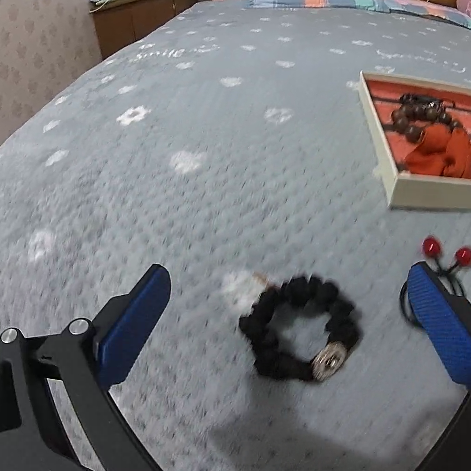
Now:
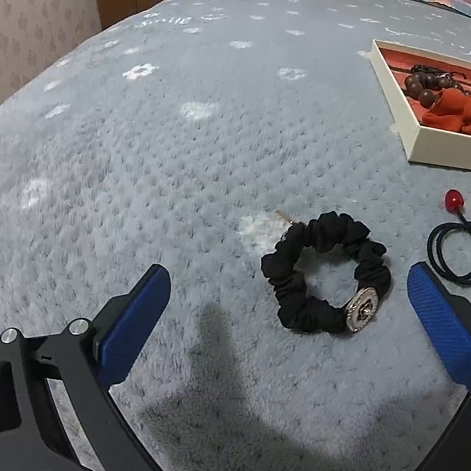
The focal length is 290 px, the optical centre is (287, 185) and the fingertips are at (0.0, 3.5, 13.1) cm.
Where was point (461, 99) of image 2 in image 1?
[444, 139]
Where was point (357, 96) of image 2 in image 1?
[341, 137]
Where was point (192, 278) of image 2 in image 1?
[182, 332]
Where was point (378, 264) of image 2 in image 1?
[346, 321]
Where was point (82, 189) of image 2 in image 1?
[83, 244]
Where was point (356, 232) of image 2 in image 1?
[326, 293]
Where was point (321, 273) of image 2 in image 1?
[296, 326]
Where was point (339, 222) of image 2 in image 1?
[309, 286]
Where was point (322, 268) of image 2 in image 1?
[297, 321]
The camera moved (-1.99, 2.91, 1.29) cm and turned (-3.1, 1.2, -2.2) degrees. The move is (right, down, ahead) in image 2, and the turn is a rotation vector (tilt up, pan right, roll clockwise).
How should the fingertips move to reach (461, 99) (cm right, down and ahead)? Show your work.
Match in image 1: (444, 139)
Lens distortion: too large to triangulate
Depth by eye ≈ 22.8 cm
Right of the camera ≈ 16.4 cm
Down from the camera ≈ -8.1 cm
From the fingertips = (right, down, depth) − fingertips = (16.4, -8.1, 22.8) − (0.0, 3.5, 13.1) = (16.4, -11.6, 9.7) cm
Is that point where the fingertips would close? no
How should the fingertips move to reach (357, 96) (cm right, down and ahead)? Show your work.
Match in image 1: (341, 137)
Lens distortion: too large to triangulate
Depth by eye ≈ 30.1 cm
Right of the camera ≈ 7.7 cm
Down from the camera ≈ -9.8 cm
From the fingertips = (right, down, depth) − fingertips = (7.7, -9.8, 30.1) − (0.0, 3.5, 13.1) = (7.7, -13.3, 17.0) cm
Is that point where the fingertips would close? no
